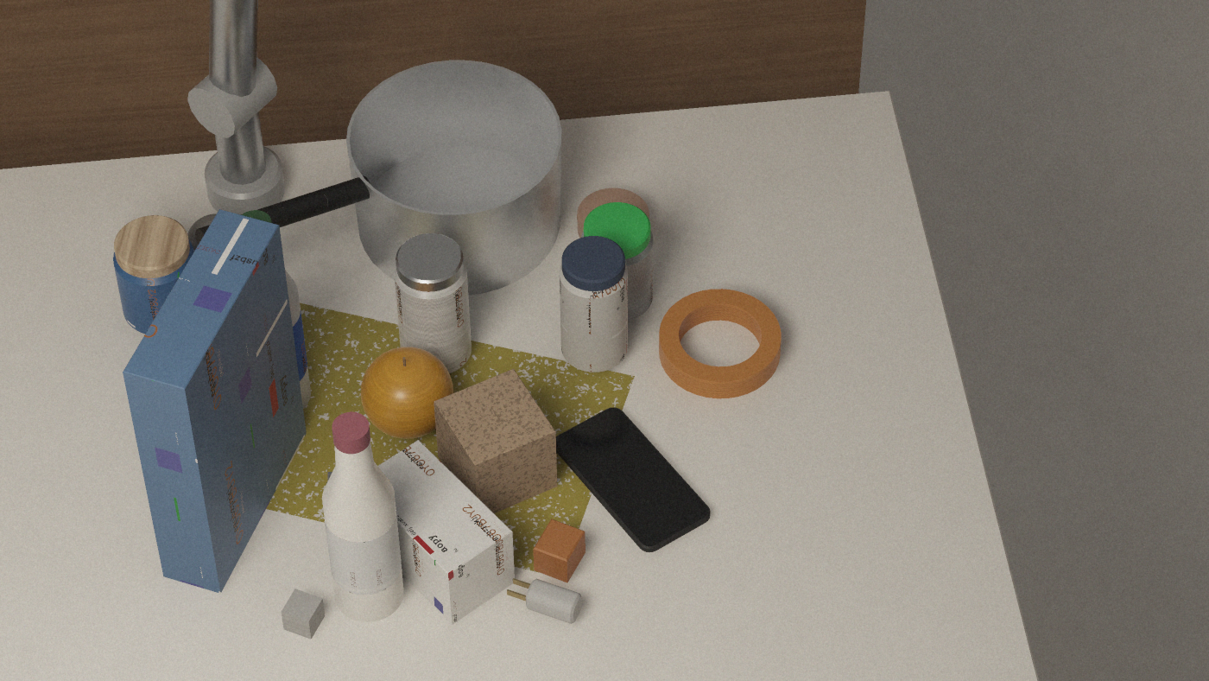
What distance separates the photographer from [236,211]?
2.87 meters

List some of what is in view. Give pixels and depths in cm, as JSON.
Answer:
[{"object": "box", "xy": [217, 400], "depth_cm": 246.8}, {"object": "pot", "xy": [450, 166], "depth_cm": 292.5}]

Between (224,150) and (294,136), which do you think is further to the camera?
(294,136)

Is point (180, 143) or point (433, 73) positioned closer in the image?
point (433, 73)

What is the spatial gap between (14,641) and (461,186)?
0.64m

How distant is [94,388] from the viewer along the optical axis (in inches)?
108.35

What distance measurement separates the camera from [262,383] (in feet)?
8.42

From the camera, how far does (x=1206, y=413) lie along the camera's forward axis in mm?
3893

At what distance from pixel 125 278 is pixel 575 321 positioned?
41.2 cm

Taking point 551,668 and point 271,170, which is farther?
point 271,170

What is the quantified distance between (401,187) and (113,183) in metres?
0.28

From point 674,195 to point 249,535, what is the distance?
1.830ft

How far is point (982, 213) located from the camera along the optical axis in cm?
412.2

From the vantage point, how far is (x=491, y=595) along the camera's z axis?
102.14 inches

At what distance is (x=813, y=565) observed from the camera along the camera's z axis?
2.62m

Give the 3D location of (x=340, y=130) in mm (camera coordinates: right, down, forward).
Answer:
(-280, -223, 3203)

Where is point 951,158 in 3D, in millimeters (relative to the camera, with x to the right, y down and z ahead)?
(482, -253, 4189)

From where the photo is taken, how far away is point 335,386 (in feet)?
9.03
